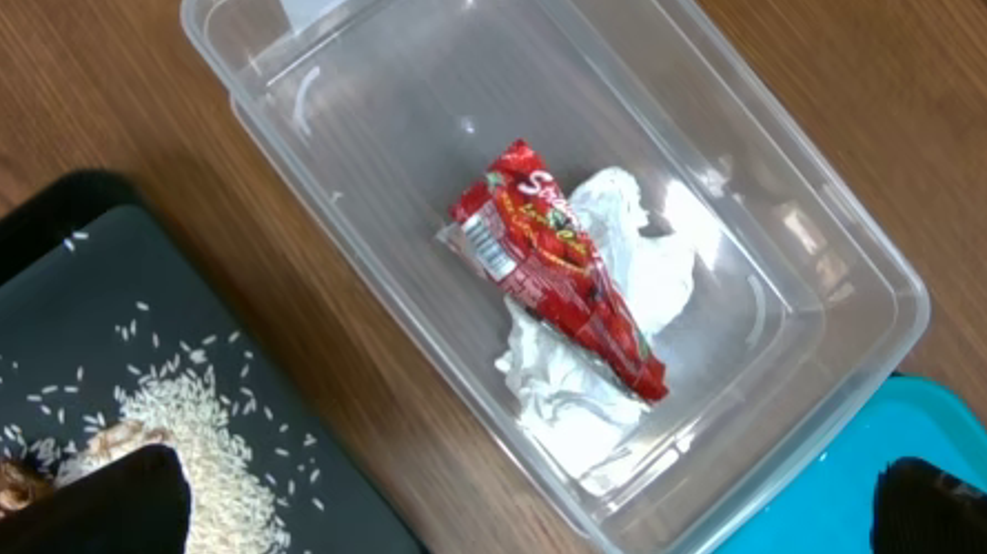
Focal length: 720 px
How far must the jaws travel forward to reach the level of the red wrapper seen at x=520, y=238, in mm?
About 231 mm.
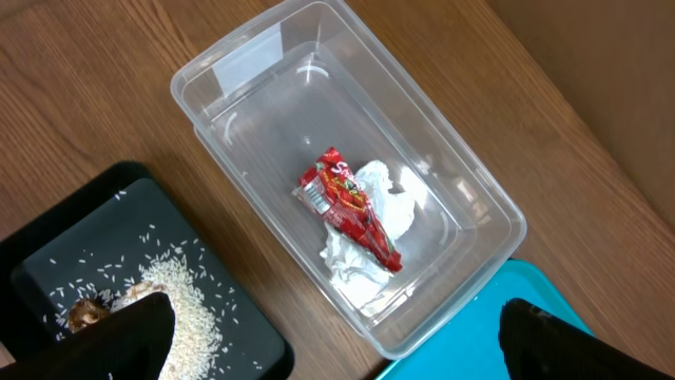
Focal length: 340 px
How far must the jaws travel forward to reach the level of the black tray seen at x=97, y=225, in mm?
About 235 mm.
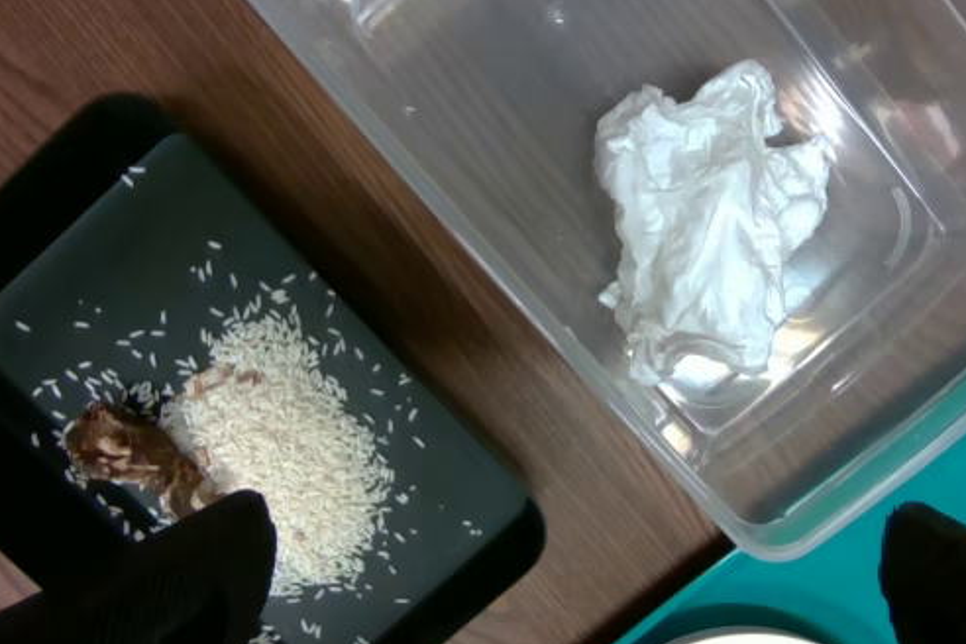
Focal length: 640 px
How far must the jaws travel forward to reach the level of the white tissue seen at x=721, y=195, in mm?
About 182 mm.
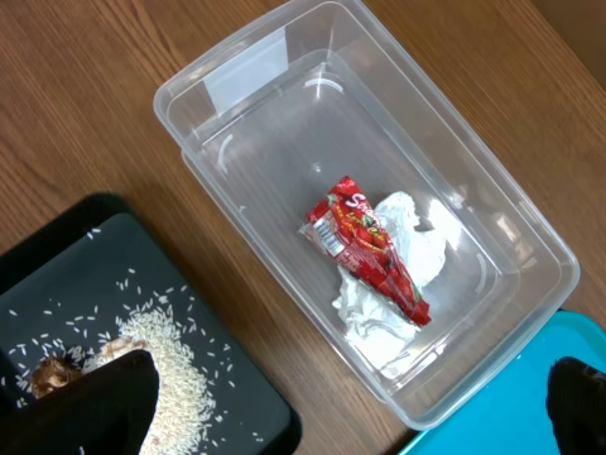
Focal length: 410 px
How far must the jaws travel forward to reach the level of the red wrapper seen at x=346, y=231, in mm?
About 231 mm.
